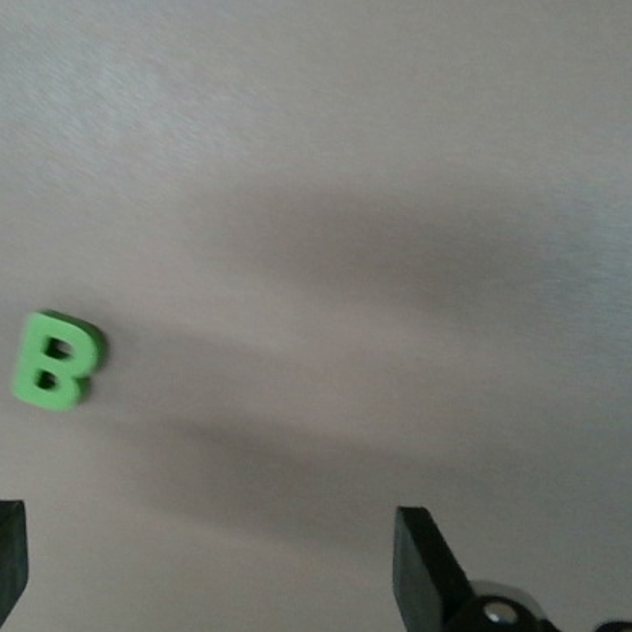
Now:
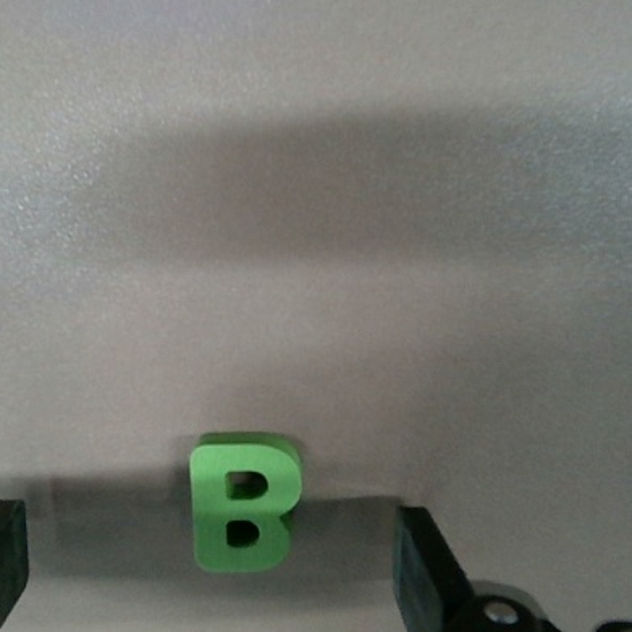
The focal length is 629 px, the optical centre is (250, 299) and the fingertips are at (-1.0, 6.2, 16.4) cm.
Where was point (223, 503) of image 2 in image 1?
[38, 354]
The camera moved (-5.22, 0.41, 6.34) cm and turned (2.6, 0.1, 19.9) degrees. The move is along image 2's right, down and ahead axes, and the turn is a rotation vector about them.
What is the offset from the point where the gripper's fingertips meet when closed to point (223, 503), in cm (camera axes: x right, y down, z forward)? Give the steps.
Same point in image 1: (38, 354)
Lens distortion: small
Corrected for the turn = (38, 354) rotated by (-2.6, -0.1, -19.9) degrees = (72, 452)
Parallax in x = 72 - 223 = -151 px
Pixels from centre = 72 - 250 = -178 px
Depth = (focal length * move right - pixels from centre * move ahead) / parallax = (629 * (-5.22) - (-178) * 6.34) / (-151) = (-3283.38 - (-1128.52)) / (-151) = -2154.86 / (-151) = 14.3 cm
Right of the camera = (x - centre x) * depth / focal length = (223 - 250) * 14.3 / 629 = -0.6 cm
Down from the camera = (y - centre y) * depth / focal length = (503 - 299) * 14.3 / 629 = 4.6 cm
From the fingertips = (right, down, depth) - fingertips = (-0.6, 4.6, 14.3) - (-1.0, 6.2, 16.4) = (0.4, -1.6, -2.1) cm
If I closed now, would that point be between the fingertips? maybe
